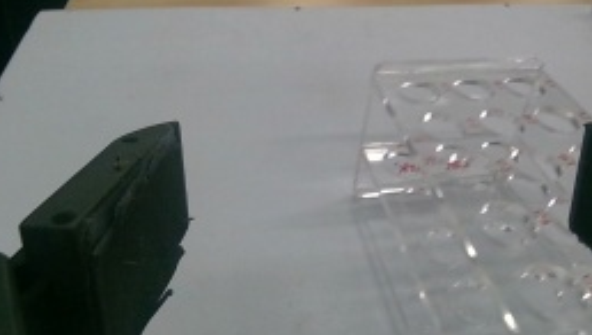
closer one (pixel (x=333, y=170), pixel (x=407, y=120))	Pixel (x=407, y=120)
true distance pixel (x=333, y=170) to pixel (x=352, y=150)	21 mm
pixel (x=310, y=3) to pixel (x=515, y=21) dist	190 mm
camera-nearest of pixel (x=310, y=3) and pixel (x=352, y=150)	Pixel (x=352, y=150)
